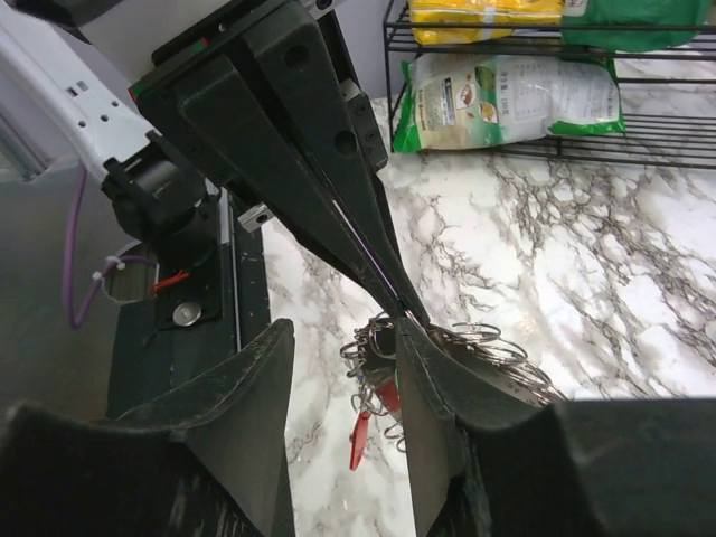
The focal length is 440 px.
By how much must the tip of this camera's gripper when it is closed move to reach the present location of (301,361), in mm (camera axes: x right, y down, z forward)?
(-51, 67, 270)

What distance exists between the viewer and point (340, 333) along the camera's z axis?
1.419 ft

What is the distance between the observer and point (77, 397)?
41.7 centimetres

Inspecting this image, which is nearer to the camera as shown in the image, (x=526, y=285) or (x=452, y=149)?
(x=526, y=285)

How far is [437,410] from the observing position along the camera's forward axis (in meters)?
0.074

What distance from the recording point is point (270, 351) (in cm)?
11.1

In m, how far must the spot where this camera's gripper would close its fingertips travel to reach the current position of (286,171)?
0.057

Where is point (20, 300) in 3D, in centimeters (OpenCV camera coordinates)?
(-39.6, 3.4, 50.5)

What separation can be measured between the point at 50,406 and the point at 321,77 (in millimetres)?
437

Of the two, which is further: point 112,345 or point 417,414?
point 112,345

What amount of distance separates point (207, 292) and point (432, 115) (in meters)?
0.330

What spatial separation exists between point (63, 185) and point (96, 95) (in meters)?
0.327

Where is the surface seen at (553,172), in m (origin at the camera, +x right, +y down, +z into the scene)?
(0.239, -0.122, 0.543)

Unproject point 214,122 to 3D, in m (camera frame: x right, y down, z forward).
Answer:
(-0.046, -0.046, 0.136)

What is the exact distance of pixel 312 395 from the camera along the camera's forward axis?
0.396 metres

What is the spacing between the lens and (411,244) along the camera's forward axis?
49.6 cm

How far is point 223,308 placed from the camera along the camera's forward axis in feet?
1.530

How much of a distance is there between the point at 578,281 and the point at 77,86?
1.632 ft

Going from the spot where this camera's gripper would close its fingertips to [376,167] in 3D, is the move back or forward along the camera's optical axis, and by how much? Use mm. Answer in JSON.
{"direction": "forward", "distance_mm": 68}

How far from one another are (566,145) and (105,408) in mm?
603

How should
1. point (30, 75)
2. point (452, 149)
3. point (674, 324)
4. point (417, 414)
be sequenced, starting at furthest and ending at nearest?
point (452, 149)
point (674, 324)
point (30, 75)
point (417, 414)

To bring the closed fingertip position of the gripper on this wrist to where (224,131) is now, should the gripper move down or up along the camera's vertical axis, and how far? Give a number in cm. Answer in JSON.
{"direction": "up", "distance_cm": 6.4}

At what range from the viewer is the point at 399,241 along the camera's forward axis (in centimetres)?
50.1

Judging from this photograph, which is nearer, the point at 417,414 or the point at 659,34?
the point at 417,414

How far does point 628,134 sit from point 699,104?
4.91 inches

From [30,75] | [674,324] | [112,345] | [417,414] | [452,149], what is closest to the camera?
[417,414]

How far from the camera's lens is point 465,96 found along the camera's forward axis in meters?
0.511
